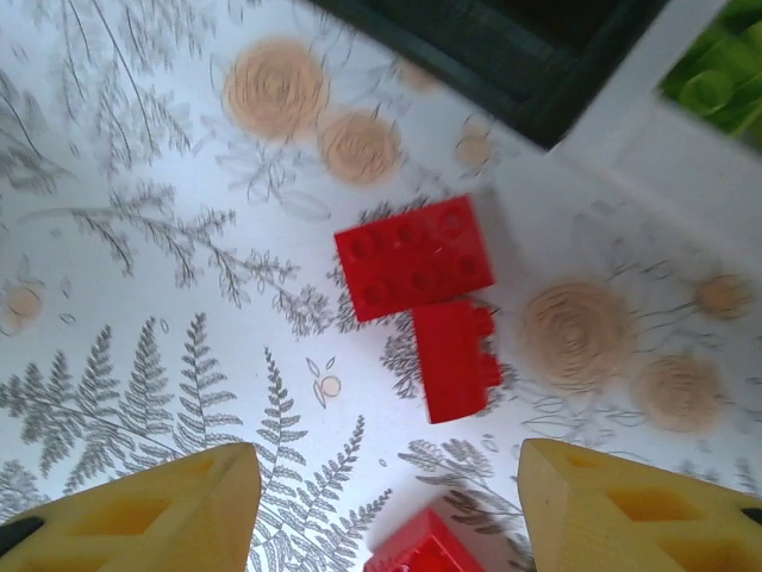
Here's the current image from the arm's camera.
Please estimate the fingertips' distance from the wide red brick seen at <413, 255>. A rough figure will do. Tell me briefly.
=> 8 cm in a straight line.
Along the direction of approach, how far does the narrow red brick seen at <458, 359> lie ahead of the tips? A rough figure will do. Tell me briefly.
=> 6 cm in the pointing direction.
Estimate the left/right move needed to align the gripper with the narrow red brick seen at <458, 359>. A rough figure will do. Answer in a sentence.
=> My estimate is 2 cm right.
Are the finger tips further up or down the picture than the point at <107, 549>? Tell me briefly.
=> In the picture, the finger tips appear further up.
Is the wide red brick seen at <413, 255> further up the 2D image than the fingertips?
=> Yes.
